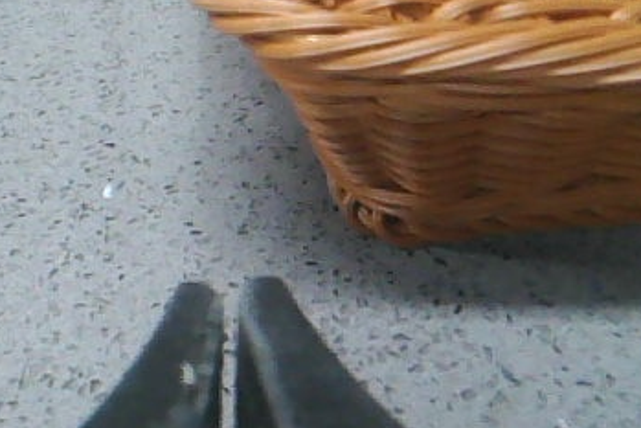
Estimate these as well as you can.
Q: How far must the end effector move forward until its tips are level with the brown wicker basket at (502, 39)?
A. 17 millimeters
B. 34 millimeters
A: B
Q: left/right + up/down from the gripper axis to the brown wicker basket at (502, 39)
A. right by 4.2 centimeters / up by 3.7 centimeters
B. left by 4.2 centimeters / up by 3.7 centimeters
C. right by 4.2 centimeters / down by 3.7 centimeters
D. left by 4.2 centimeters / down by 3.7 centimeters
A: A
